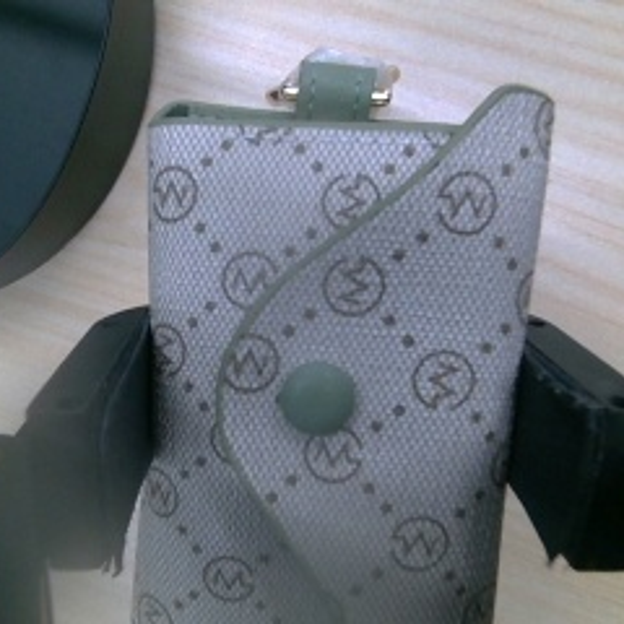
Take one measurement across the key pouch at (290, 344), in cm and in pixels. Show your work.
True size ≈ 5.0 cm
Edge pixels: (153, 340), (517, 351)
Size in pixels = √((517 − 153)² + (351 − 340)²) = 364 px
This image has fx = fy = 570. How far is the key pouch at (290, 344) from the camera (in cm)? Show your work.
Distance = focal length × true size ÷ size in pixels = 570 × 5.0 ÷ 364 = 7.8 cm
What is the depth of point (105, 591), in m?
0.168
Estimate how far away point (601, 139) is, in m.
0.138
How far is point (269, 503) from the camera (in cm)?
7.9
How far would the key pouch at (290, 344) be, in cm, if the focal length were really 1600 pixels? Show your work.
Distance = focal length × true size ÷ size in pixels = 1600 × 5.0 ÷ 364 = 22.0 cm
